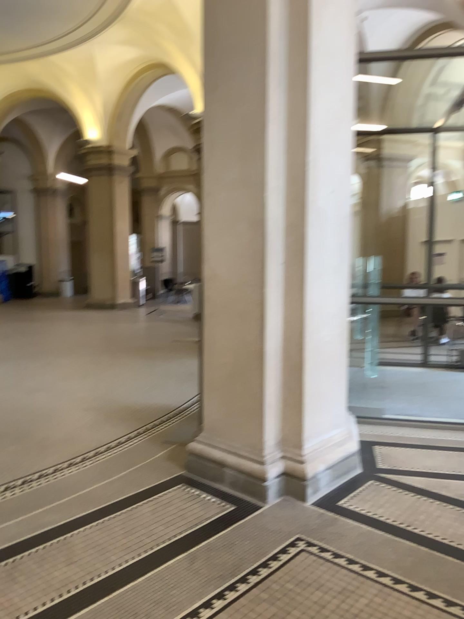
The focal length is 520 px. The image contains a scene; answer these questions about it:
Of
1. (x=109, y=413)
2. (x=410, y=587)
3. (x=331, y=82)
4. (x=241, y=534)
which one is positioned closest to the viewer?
(x=410, y=587)

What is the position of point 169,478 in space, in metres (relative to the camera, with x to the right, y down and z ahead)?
(-0.43, 1.16, 3.50)

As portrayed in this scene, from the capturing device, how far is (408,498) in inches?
127

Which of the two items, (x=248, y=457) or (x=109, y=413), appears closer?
(x=248, y=457)

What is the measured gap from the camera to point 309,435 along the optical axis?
3.37 meters

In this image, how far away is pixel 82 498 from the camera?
3205 mm

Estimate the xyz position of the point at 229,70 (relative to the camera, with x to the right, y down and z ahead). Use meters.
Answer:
(-0.02, -1.49, 3.24)

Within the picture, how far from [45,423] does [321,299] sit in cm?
274

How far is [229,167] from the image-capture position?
329 cm

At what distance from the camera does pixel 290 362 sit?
11.0 feet

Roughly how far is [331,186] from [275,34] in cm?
97

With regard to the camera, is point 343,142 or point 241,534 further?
point 343,142

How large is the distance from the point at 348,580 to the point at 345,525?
1.65 ft

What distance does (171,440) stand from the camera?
4227mm

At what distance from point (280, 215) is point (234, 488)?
69.0 inches

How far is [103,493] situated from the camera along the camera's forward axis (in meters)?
3.28

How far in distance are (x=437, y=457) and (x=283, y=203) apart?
2.25m

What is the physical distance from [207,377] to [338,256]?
1194mm

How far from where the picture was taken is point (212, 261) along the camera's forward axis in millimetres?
3447

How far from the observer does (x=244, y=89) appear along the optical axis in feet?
10.4

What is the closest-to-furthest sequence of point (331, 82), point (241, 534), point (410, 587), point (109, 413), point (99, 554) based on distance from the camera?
point (410, 587), point (99, 554), point (241, 534), point (331, 82), point (109, 413)

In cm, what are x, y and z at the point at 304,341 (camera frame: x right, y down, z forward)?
(46, 21, 334)

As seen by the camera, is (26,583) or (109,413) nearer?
(26,583)
